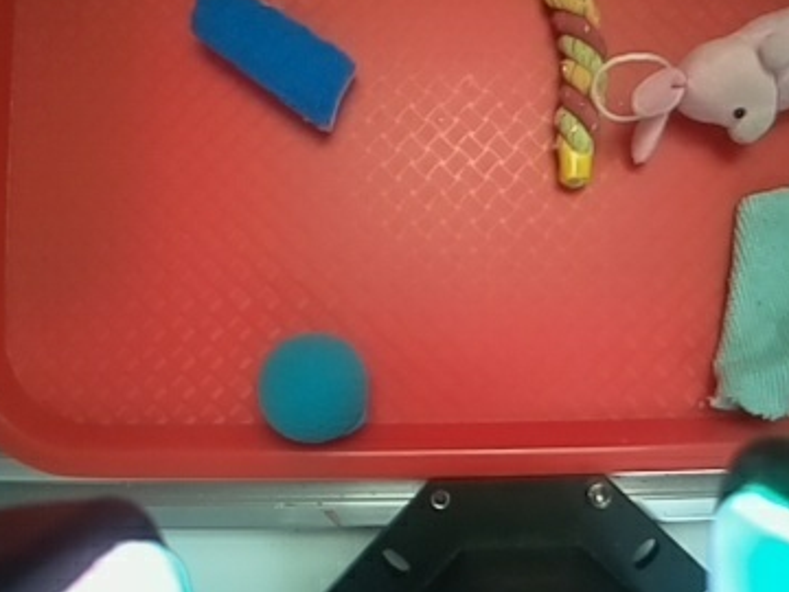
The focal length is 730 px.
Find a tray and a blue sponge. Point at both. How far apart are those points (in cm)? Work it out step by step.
Tray: at (430, 257), depth ≈ 28.3 cm
Blue sponge: at (275, 51), depth ≈ 27.1 cm
Difference in the image plane ≈ 9.7 cm
Depth difference = 28.3 - 27.1 = 1.2 cm
Distance = sqrt(difference in the image plane^2 + depth difference^2) = sqrt(9.7^2 + 1.2^2) = 9.8 cm
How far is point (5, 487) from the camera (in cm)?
27.9
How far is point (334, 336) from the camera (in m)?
0.281
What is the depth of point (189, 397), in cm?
27.9
